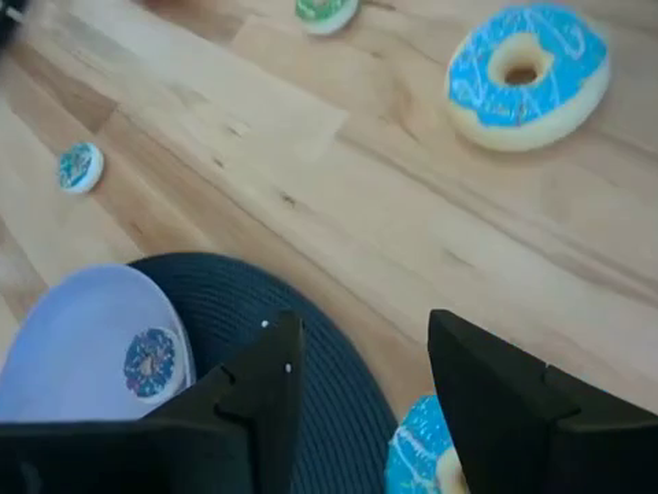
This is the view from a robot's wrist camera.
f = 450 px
What distance is there between the surface at [165, 231] and the surface at [634, 54]? Round it.
33 cm

What distance is there between the surface at [479, 382] and the surface at [561, 176]? Round it.
20 cm

What distance is there between the surface at [158, 379] and the surface at [150, 297]? Round it.
6 cm

